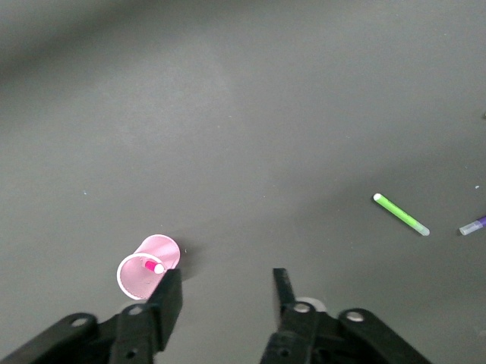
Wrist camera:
Aligning the TCP with the pink cup seen at (157, 254) requires a shift to the left.
Counting only the direction the gripper points, the pink cup seen at (157, 254) is ahead of the jaw tips by 0.35 m.
